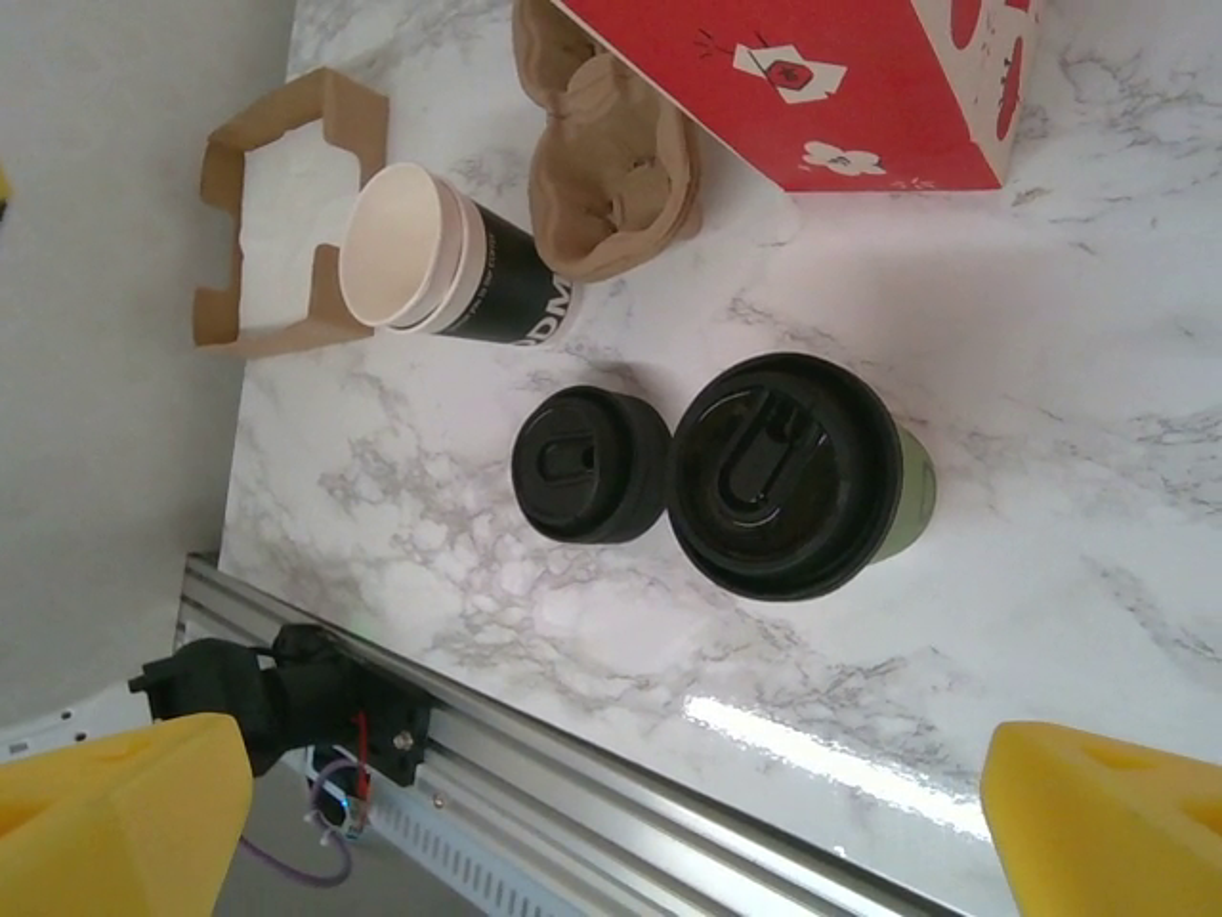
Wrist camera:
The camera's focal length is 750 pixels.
With y growing downward, would a filter keeping objects whose y is smaller than the y of the brown pulp cup carrier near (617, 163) keep the black lid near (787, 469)?
no
If the camera focused exactly on the black lid, would the brown pulp cup carrier be blurred because it lies behind the focus or in front of the focus?
behind the focus
Does the brown pulp cup carrier fail to be farther from the camera than the black lid?
no
